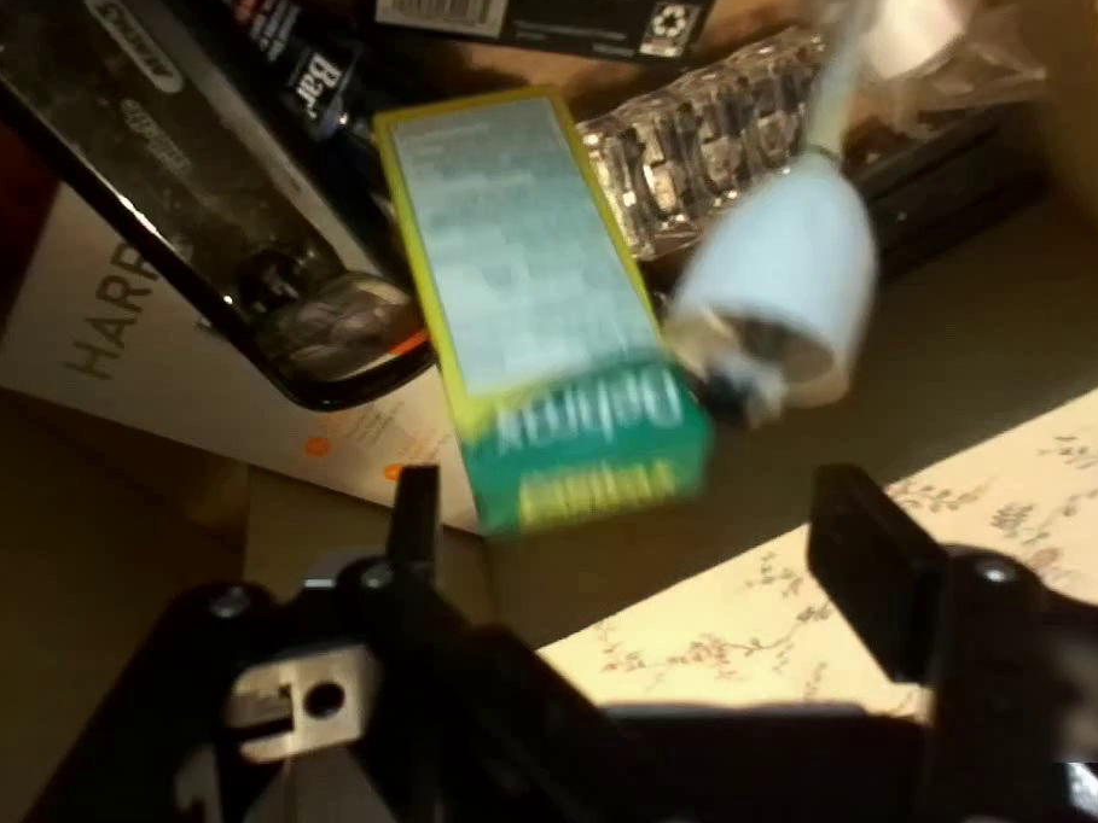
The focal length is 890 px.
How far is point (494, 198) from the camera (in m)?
0.22
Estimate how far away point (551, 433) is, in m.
0.19
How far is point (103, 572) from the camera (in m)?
0.30
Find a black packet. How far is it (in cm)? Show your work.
Pixel: (615, 7)
Edges: (365, 9), (709, 9)
Span in the image = 709 - 365 = 344 px
Physical span: about 8.9 cm
Distance from the camera = focal length * physical span / span in the image = 890 * 8.9 / 344 = 23.0 cm
